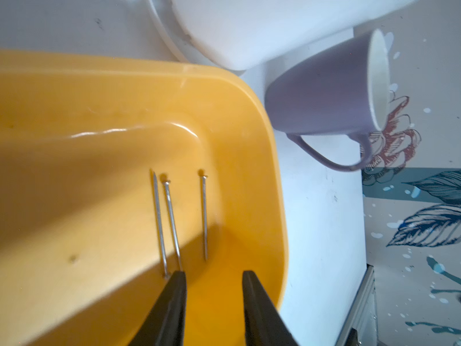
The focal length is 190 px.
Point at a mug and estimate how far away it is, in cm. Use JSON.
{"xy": [328, 96], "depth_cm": 17.2}
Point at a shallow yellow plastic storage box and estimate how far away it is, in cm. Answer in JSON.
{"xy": [61, 127], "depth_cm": 10.3}
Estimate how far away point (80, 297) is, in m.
0.115
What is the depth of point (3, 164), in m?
0.093
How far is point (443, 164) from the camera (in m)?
0.446
